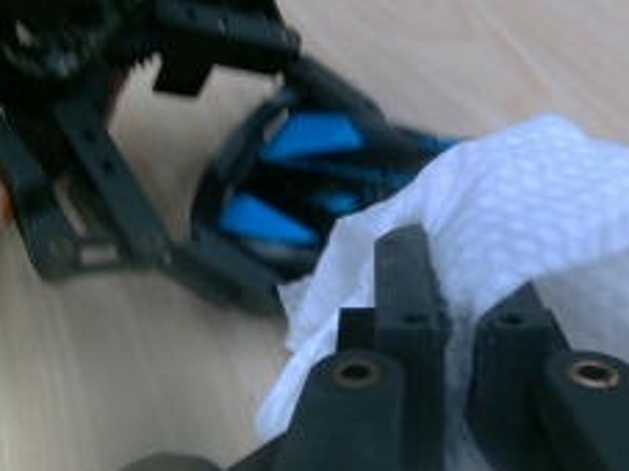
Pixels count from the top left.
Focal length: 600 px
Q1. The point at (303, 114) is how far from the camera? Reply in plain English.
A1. From the lens, the point at (303, 114) is about 8.3 inches away.

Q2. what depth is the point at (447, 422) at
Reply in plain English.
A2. The camera sees the point at (447, 422) at a depth of 3.3 inches.

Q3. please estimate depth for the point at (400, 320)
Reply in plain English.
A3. Looking through the camera, the point at (400, 320) is about 3.0 inches away.

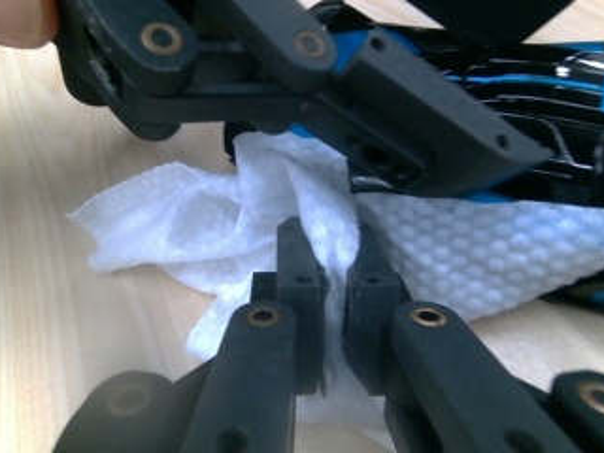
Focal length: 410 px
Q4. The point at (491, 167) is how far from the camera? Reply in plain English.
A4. From the lens, the point at (491, 167) is about 2.8 inches away.

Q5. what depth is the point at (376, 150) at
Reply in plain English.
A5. The camera sees the point at (376, 150) at a depth of 3.0 inches.

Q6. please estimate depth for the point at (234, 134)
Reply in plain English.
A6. Looking through the camera, the point at (234, 134) is about 4.3 inches away.

